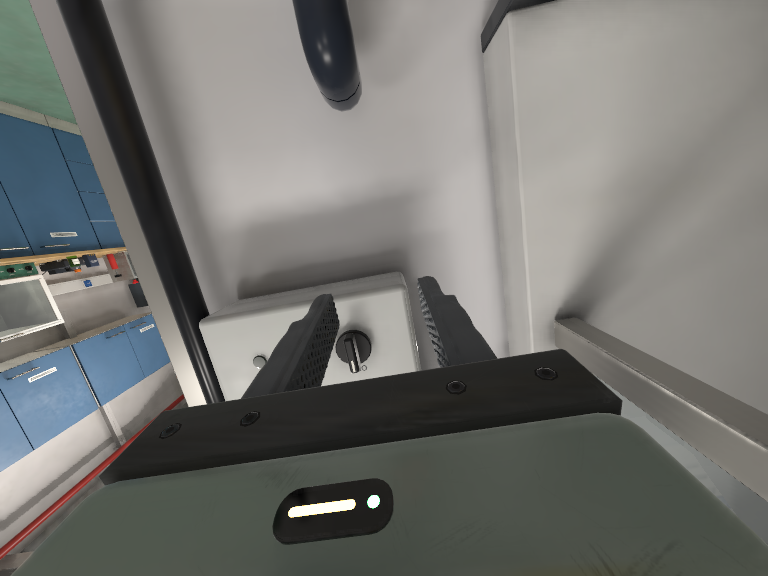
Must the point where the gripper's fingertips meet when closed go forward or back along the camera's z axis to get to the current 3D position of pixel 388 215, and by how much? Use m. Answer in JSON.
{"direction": "forward", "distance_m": 0.185}

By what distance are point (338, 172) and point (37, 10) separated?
37.4 centimetres

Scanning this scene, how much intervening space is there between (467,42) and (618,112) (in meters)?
0.18

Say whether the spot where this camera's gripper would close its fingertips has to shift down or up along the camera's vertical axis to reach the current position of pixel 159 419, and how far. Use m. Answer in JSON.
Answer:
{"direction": "down", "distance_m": 0.026}

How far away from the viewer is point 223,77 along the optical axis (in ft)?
1.10

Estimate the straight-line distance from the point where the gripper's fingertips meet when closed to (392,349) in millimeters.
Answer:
146

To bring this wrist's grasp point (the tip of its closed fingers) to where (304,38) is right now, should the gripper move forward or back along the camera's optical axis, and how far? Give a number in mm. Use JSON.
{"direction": "forward", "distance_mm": 21}

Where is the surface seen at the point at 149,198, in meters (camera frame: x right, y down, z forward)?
(-0.256, -0.098, 0.306)

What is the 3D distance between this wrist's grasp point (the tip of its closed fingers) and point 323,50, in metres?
0.19

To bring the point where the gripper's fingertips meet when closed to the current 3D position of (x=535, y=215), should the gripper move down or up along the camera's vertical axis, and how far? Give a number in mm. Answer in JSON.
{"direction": "up", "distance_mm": 85}

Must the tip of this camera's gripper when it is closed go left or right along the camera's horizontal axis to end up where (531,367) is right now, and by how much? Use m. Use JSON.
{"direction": "right", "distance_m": 0.040}

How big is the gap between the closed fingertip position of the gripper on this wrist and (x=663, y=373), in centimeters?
21.2

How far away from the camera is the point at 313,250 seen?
382 mm

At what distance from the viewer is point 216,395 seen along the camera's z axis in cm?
36.0

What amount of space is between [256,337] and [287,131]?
0.25 m

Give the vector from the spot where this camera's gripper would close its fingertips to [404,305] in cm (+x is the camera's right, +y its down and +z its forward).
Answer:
(2.7, 1.0, 12.0)

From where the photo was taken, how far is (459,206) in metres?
0.37

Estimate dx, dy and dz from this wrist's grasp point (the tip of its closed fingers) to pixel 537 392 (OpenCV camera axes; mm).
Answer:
(37, 13, -126)

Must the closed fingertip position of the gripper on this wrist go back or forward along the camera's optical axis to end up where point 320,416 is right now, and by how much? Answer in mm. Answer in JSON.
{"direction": "back", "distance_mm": 120}

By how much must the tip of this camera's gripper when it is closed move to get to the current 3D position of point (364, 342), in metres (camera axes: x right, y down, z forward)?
(-0.017, 0.050, 0.120)
